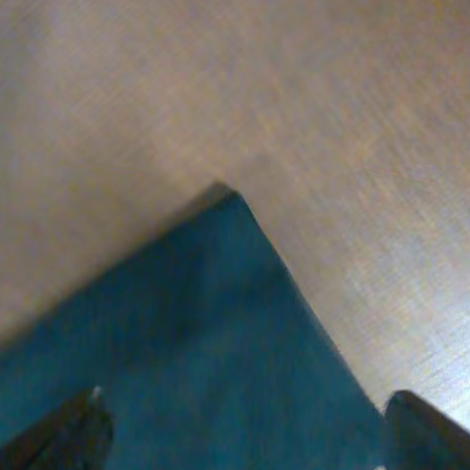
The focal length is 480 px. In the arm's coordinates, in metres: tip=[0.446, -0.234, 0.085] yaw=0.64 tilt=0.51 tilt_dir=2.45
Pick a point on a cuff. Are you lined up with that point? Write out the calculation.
Cuff: at (205, 342)
Where the gripper would land: (276, 344)
Gap right in the picture: about -0.029 m
Gap up in the picture: about 0.000 m
Picture right, in the arm's axes = (cos(yaw), sin(yaw)) = (cos(0.64), sin(0.64)) = (0.802, 0.597)
Picture up, in the arm's axes = (-sin(yaw), cos(yaw)) = (-0.597, 0.802)
Move = gap right * picture right + gap up * picture up = -0.029 * (0.802, 0.597) + 0.000 * (-0.597, 0.802) = (-0.023, -0.017) m
Goal = tip + move = (0.446, -0.234) + (-0.023, -0.017) = (0.423, -0.251) m
Distance to move = sqrt((-0.023)^2 + (-0.017)^2) = 0.029 m
Lined up (within 0.02 m)? 0.029 >= 0.02, so no
